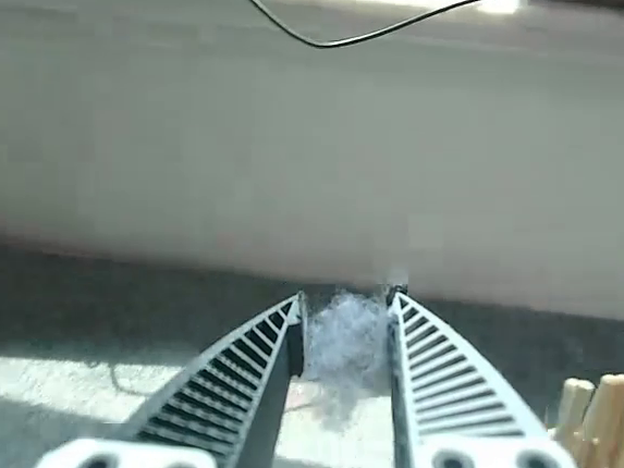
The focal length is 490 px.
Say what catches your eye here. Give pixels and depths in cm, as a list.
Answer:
- wall (321, 134): 36.0 cm

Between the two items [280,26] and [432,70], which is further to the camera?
[432,70]

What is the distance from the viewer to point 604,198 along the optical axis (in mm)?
364

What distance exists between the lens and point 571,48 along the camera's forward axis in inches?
10.89

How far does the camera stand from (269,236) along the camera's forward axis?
44.4cm

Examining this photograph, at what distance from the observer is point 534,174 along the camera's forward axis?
359 mm

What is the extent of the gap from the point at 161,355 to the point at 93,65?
0.227 meters

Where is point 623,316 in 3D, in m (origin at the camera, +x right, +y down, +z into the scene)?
(0.287, 0.076, 0.449)

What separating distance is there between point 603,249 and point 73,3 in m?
0.425

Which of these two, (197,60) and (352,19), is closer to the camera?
(352,19)

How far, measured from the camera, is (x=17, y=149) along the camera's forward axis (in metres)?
0.416

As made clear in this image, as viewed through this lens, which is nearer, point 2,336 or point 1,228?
point 2,336

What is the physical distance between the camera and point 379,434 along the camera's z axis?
0.359m

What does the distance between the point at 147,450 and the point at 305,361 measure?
5.2 centimetres

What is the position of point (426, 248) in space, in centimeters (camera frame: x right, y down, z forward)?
(10.0, 1.3, 42.7)

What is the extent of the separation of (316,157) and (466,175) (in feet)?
0.375

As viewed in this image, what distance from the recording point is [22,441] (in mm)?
349

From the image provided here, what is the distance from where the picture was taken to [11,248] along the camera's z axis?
1.632 feet
